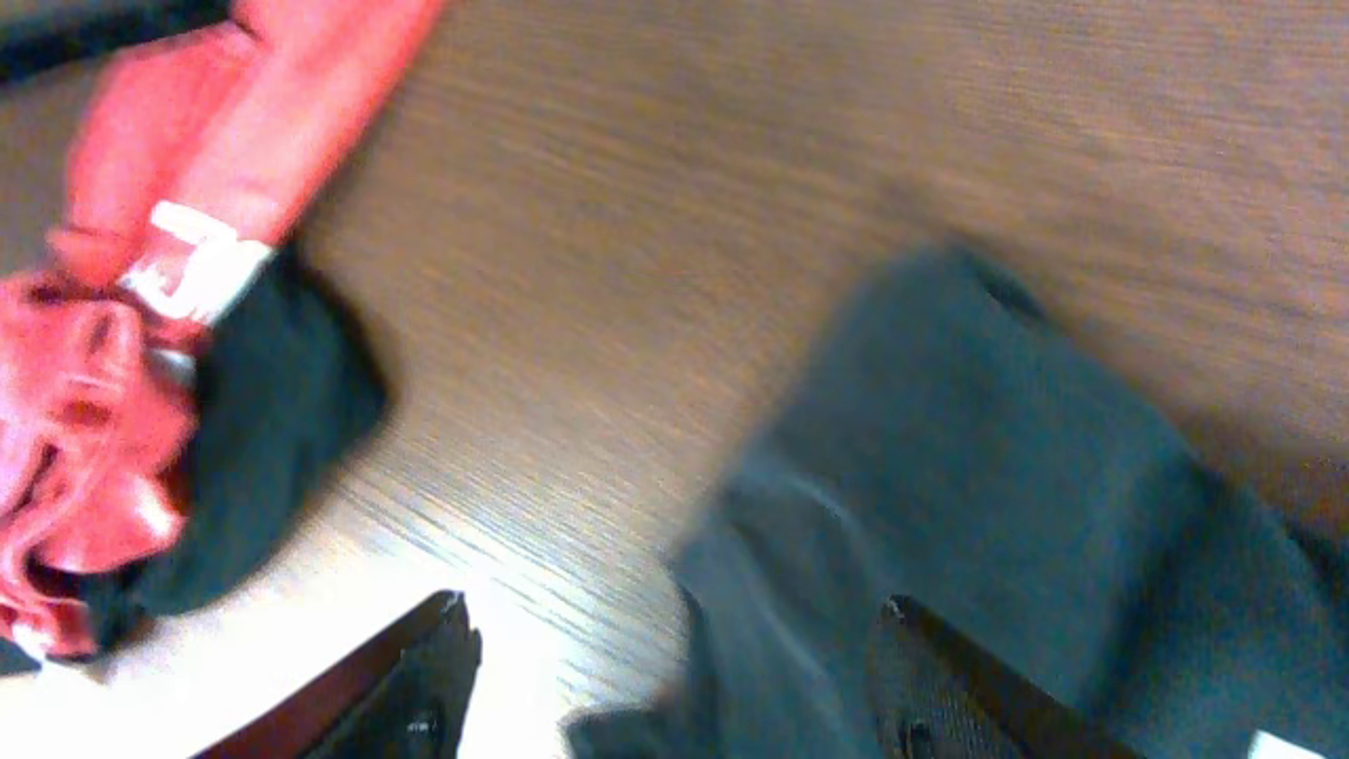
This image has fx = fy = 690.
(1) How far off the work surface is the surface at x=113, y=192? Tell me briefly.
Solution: The surface at x=113, y=192 is 4.3 cm above the work surface.
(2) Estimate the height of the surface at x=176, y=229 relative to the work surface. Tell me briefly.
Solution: Measured up from the work surface, the surface at x=176, y=229 is at 3.0 cm.
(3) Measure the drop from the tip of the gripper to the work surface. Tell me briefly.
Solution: The tool tip's height over the work surface is 12.0 cm.
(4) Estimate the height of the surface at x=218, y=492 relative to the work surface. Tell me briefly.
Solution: Relative to the work surface, the height of the surface at x=218, y=492 is 1.6 cm.
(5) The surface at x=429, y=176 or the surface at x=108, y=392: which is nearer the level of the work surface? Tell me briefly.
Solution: The one that's lower is the surface at x=429, y=176.
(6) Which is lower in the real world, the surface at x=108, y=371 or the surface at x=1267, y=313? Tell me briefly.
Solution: Of the surface at x=108, y=371 and the surface at x=1267, y=313, the surface at x=1267, y=313 is lower.
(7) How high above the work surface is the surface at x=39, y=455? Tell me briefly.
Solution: Measured up from the work surface, the surface at x=39, y=455 is at 4.5 cm.
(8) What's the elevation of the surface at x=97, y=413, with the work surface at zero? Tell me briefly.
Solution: Relative to the work surface, the height of the surface at x=97, y=413 is 4.7 cm.
